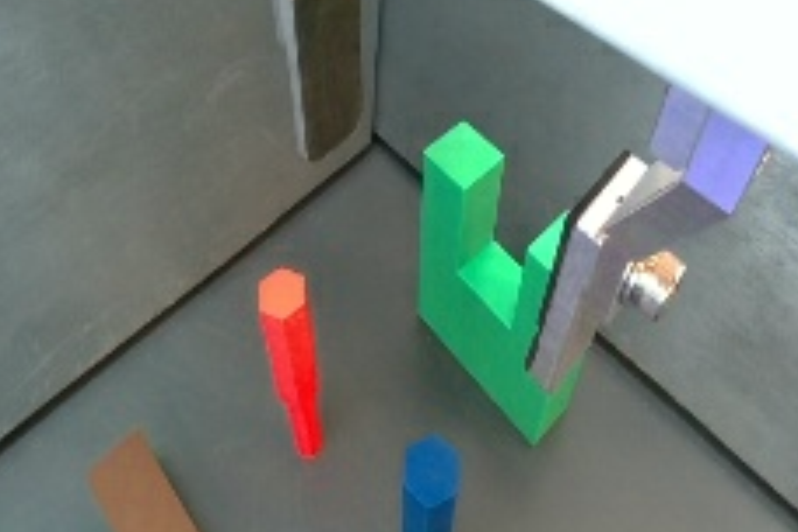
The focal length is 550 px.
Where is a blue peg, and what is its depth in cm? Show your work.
Pixel: (425, 523)
Edges: (403, 521), (452, 524)
Apparent span = √((452 − 403)² + (524 − 521)²) = 49 px
Real span ≈ 1.9 cm
Distance = focal length × real span / apparent span = 550 × 1.9 / 49 = 21.3 cm
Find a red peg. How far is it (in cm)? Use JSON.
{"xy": [295, 362], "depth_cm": 25.2}
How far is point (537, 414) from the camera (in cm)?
29.9
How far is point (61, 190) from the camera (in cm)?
31.7
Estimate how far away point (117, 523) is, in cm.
26.2
